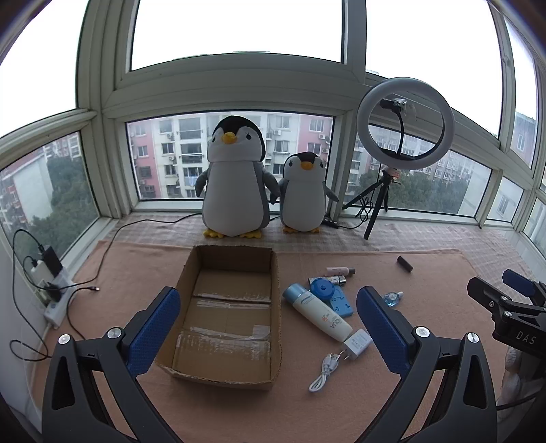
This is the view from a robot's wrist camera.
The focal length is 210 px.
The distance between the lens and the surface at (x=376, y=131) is 0.544 m.
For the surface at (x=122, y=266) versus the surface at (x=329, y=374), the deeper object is the surface at (x=122, y=266).
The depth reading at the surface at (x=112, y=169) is 0.511 m.
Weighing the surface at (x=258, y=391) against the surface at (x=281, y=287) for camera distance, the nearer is the surface at (x=258, y=391).
